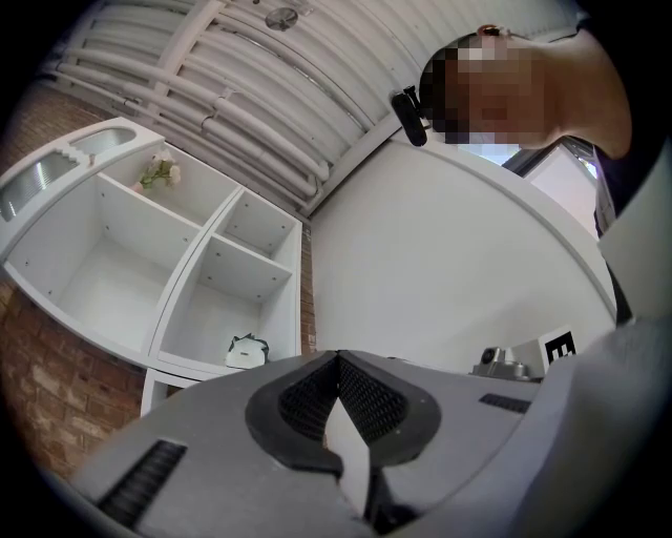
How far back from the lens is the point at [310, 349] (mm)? Around 733 mm
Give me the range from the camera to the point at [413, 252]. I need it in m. Around 0.62 m
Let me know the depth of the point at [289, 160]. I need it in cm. Around 116 cm
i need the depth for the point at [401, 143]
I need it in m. Around 1.04 m
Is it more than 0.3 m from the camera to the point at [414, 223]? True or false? True
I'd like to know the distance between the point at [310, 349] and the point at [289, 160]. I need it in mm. Around 1419 mm
